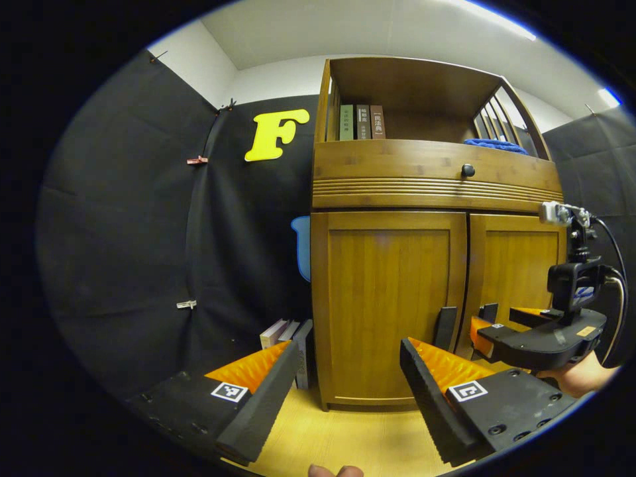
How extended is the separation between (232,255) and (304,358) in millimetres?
573

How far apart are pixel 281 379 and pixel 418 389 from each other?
0.264ft

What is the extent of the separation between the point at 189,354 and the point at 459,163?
4.302 ft

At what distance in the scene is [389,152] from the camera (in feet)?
1.16

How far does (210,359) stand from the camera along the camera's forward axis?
0.84 meters

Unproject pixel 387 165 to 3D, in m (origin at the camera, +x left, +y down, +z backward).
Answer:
(-0.124, -0.154, -0.352)

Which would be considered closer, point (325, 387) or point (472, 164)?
point (472, 164)

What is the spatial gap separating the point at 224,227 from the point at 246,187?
22.2 cm

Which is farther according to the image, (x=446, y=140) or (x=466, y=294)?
(x=446, y=140)

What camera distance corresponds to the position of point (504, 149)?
1.065 feet

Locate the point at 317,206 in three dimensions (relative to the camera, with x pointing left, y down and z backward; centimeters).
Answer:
(0.3, -6.6, -38.1)

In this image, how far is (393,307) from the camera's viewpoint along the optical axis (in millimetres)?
351

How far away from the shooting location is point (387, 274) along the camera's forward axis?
0.35 m

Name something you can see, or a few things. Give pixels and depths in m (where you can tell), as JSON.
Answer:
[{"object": "pale floor", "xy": [337, 437]}, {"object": "blue cloth", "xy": [495, 144], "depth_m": 0.345}]

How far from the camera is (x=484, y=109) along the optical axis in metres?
0.49

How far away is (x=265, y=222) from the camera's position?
0.86m

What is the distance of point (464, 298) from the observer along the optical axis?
0.32 metres

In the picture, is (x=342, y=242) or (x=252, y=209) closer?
(x=342, y=242)
